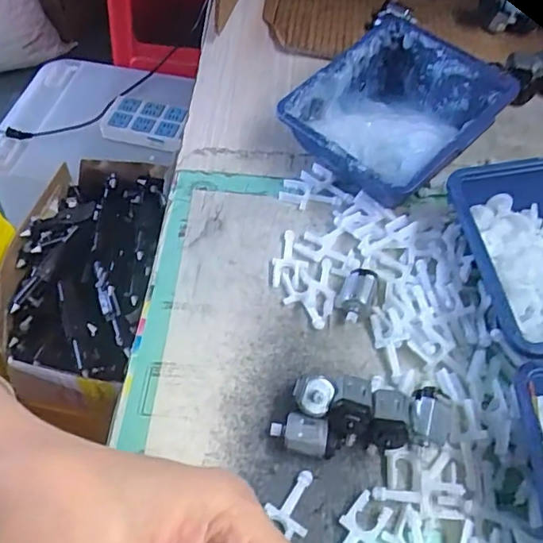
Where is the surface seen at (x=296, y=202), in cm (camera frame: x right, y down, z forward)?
(1.7, -4.6, 36.8)

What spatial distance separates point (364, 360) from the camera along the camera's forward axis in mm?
308

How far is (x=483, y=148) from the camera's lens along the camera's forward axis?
41.3cm

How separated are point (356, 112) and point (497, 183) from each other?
0.115m

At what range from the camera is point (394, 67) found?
1.362ft

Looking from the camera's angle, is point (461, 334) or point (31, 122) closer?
point (461, 334)

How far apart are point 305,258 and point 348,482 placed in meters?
0.133

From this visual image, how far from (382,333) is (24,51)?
1555 millimetres

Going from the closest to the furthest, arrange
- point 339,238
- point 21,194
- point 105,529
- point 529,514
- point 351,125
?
point 105,529
point 529,514
point 339,238
point 351,125
point 21,194

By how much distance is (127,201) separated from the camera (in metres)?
0.746

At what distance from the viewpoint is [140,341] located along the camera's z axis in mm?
308

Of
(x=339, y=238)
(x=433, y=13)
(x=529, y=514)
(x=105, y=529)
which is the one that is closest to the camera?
(x=105, y=529)

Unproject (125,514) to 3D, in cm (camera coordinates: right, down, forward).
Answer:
(-3.8, 6.3, 14.4)

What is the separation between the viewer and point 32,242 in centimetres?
68.9

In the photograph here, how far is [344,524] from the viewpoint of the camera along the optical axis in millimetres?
253

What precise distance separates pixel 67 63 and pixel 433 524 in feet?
3.642

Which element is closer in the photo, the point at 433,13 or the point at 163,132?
the point at 433,13

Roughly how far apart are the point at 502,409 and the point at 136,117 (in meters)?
0.861

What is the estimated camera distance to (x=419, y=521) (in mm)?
253

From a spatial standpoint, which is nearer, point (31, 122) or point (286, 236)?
point (286, 236)

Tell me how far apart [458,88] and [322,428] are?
0.255 m

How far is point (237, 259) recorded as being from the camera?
13.44 inches

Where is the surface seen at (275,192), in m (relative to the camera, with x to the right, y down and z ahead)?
(0.002, -0.054, 0.378)
